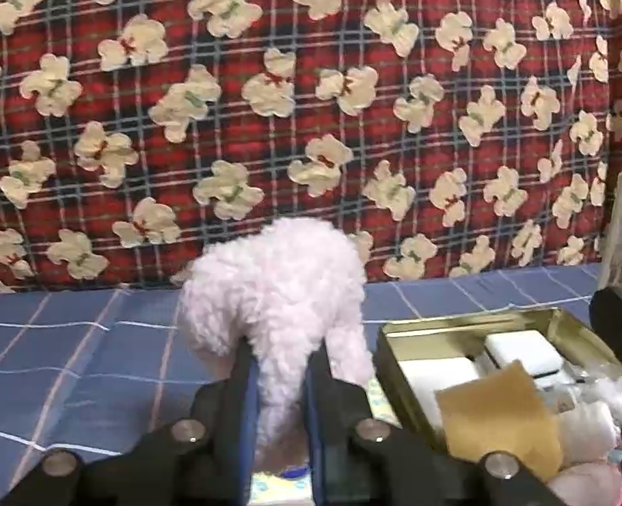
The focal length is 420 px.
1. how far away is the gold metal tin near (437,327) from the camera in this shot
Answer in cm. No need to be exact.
34 cm from the camera.
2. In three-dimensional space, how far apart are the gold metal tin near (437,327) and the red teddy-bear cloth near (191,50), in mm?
Best guess: 363 mm.
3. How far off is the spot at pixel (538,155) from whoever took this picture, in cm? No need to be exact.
That's 54 cm.
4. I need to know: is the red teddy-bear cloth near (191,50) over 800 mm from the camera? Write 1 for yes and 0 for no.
0
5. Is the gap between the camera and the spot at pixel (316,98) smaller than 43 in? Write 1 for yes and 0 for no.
1
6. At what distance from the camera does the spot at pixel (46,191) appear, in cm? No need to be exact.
40 cm.
